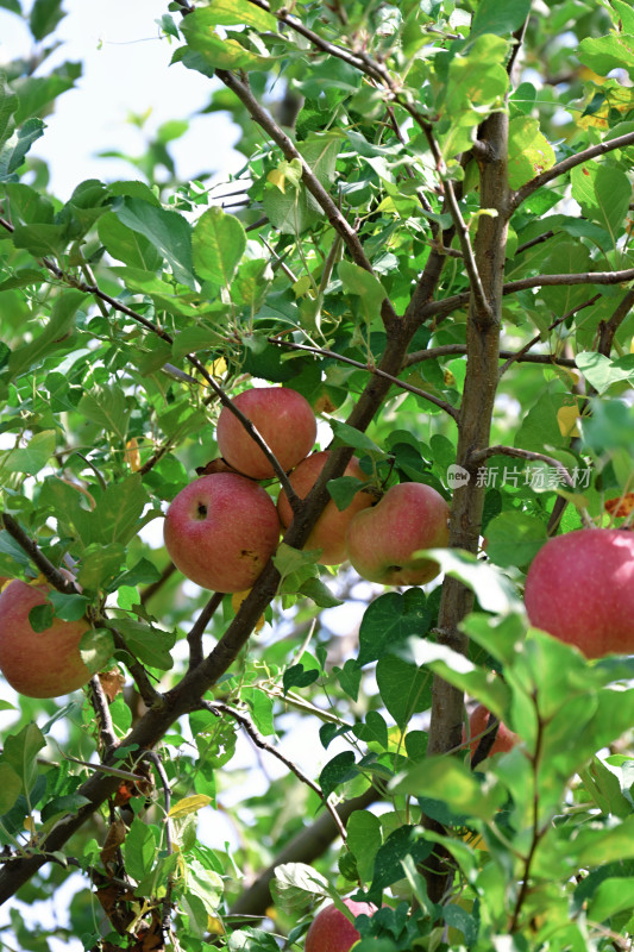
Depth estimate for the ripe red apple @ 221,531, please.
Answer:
109.1 cm
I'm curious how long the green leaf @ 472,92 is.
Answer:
7.0 cm
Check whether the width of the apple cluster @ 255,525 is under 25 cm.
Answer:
yep
